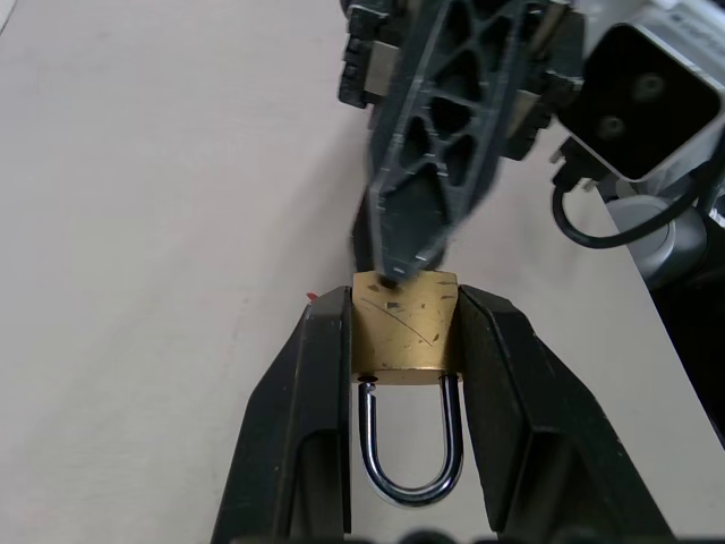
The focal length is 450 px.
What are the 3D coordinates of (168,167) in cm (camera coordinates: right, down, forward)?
(-10.9, -6.0, 25.2)

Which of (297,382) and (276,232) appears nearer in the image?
(297,382)

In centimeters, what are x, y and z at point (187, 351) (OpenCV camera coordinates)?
(-7.7, 3.5, 19.8)

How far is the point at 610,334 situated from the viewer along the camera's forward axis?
209mm

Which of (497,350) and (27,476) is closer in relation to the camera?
(497,350)

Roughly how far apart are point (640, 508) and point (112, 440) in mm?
184

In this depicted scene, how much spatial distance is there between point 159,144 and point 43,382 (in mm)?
143

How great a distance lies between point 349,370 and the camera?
7.1 cm

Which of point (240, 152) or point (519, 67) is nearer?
point (519, 67)

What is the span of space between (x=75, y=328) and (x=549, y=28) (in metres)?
0.216

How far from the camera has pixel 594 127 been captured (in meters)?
0.142

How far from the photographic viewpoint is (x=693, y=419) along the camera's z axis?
0.621 ft

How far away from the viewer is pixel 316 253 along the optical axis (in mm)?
226

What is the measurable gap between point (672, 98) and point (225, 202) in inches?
7.81

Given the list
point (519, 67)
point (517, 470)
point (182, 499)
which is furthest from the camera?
point (182, 499)

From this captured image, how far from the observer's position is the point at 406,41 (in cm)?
8.9

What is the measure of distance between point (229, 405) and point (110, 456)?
48 mm

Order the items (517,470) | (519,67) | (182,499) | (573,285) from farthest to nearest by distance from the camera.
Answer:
(573,285) → (182,499) → (519,67) → (517,470)

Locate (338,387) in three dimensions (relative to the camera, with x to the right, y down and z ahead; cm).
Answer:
(-0.4, 1.7, 6.7)

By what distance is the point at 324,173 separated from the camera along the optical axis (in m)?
0.253

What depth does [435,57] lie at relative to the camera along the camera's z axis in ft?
0.281

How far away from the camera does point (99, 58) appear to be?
0.301 m

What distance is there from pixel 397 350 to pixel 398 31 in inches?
2.89
